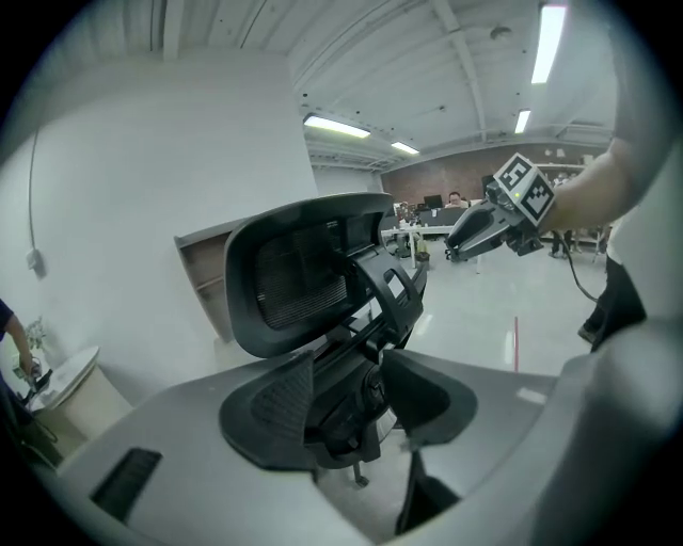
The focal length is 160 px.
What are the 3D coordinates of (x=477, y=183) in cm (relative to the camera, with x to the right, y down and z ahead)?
(374.8, -249.6, 337.8)

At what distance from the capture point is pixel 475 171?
3.265 meters

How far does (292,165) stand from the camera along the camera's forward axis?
1043 mm

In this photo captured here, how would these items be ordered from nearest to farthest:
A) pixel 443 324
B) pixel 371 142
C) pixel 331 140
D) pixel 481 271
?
pixel 443 324, pixel 481 271, pixel 331 140, pixel 371 142

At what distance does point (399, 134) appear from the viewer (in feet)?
10.327

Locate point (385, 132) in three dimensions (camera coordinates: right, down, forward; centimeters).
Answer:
(100.5, -330.5, 301.3)

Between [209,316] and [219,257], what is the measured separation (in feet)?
1.097

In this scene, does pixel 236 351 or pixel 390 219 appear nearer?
pixel 236 351

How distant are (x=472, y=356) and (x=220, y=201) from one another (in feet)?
7.021

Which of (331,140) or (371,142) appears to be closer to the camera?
(331,140)

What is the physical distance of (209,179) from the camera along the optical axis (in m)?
0.719

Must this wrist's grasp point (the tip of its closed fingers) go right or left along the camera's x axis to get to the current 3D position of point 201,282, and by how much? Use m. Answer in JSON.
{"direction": "left", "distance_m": 0.800}

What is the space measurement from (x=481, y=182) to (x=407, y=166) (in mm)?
2371

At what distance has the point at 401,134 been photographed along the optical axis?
3144 mm

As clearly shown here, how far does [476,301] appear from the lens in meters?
1.621

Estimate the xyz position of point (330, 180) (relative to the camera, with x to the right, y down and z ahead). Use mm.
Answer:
(-388, -2857, 4565)

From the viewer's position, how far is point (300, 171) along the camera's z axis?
108.7 centimetres

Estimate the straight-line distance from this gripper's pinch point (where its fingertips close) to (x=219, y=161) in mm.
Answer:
1236

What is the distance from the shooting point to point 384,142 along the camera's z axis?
3081 mm

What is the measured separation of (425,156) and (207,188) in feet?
18.463

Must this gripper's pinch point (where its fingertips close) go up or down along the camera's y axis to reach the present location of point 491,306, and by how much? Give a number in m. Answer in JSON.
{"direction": "down", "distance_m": 0.332}

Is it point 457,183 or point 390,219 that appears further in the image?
point 457,183

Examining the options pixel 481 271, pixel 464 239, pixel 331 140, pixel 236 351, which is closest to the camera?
pixel 464 239

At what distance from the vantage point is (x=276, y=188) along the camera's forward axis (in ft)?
3.279

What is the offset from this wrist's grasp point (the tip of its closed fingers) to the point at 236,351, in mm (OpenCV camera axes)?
(-548, 344, 575)

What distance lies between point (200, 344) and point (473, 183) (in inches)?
238.41

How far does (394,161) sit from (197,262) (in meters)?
6.113
